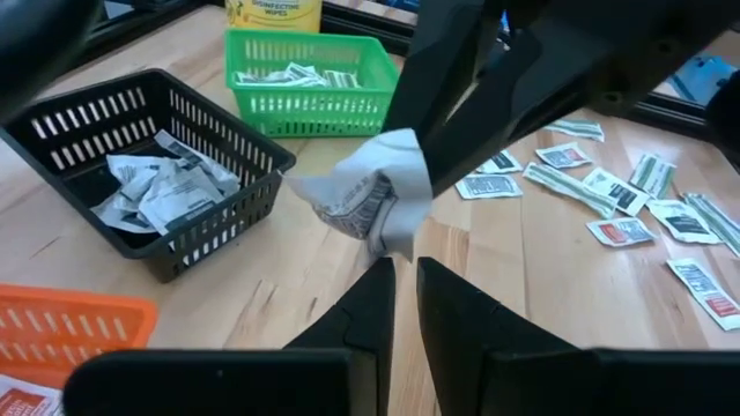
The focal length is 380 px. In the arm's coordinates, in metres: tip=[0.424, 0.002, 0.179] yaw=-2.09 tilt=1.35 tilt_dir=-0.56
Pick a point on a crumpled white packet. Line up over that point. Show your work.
Crumpled white packet: at (376, 190)
Going straight down, the gripper lands at: (407, 276)
Gap right in the image ≈ -0.015 m
Gap up in the image ≈ -0.006 m, ignoring height (the point only appears above the landing spot because of the viewpoint)
Image right, in the arm's axes = (cos(yaw), sin(yaw)) = (cos(-2.09), sin(-2.09)) = (-0.496, -0.868)
Image up, in the arm's axes = (-sin(yaw), cos(yaw)) = (0.868, -0.496)
Move = gap right × image right + gap up × image up = -0.015 × (-0.496, -0.868) + (-0.006) × (0.868, -0.496) = (0.002, 0.016) m
New position = tip + move = (0.424, 0.002) + (0.002, 0.016) = (0.426, 0.018) m
Distance to move = √(0.002² + 0.016²) = 0.016 m
Lined up to begin with (within 0.02 m)? 0.016 < 0.02, so yes
